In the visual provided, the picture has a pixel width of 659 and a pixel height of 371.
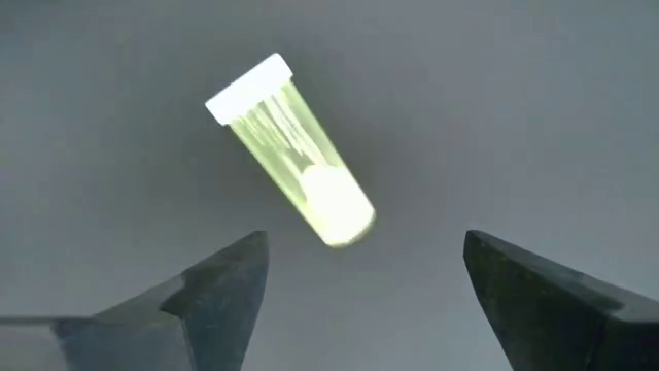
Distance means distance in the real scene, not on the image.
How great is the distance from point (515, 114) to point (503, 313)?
84 mm

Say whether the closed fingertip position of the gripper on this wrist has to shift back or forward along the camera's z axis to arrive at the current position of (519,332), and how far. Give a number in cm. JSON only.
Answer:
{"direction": "back", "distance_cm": 3.3}

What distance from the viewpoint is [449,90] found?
0.12m

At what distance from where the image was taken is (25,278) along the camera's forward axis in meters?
0.12

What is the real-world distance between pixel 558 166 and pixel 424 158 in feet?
0.21

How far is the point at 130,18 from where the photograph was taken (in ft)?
0.33

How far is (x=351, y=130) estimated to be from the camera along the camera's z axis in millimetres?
125

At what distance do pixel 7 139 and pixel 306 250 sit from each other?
109 mm

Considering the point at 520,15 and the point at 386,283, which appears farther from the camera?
the point at 386,283

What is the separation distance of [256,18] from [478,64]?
80 millimetres

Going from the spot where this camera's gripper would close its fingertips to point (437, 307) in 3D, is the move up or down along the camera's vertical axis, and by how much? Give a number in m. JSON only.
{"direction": "down", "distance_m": 0.039}

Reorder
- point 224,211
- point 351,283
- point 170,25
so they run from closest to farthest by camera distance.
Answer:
1. point 170,25
2. point 224,211
3. point 351,283

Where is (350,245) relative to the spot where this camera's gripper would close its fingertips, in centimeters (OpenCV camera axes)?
(-0.2, 0.5, 3.3)

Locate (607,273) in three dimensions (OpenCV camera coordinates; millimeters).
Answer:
(144, 44, 173)

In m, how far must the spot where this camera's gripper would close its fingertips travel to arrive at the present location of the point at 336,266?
0.04

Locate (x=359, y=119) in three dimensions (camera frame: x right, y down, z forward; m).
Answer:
(0.010, -0.026, 0.123)

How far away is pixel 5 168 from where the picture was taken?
0.363 feet

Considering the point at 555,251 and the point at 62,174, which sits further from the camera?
the point at 555,251

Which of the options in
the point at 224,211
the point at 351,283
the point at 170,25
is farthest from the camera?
the point at 351,283

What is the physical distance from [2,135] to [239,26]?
3.33 inches

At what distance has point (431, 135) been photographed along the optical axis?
0.13 metres

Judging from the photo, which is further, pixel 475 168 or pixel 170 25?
pixel 475 168

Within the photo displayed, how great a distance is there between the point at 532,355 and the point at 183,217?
0.385 ft

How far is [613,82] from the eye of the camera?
13.4 cm

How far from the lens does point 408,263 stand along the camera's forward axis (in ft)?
0.49

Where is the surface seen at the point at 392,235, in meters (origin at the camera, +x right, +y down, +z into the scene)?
(0.026, 0.020, 0.144)

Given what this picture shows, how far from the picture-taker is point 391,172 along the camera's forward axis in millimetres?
133
